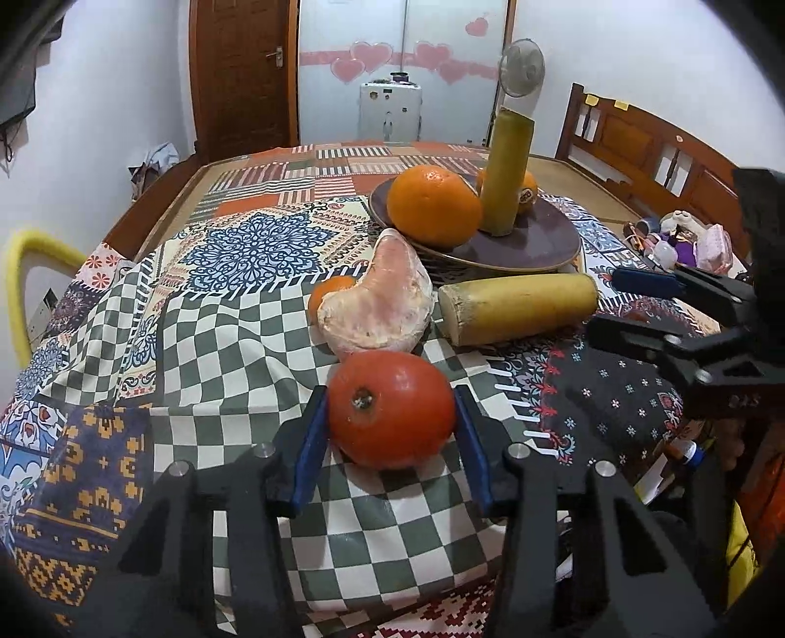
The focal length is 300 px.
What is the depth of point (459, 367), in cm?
15.6
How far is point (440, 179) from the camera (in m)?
0.177
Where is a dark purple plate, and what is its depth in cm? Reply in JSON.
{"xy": [543, 240], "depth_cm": 24.5}
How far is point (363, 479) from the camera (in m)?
0.109
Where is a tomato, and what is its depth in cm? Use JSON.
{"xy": [391, 404], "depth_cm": 9.3}
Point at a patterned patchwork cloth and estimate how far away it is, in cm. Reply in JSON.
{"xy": [192, 348], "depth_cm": 14.5}
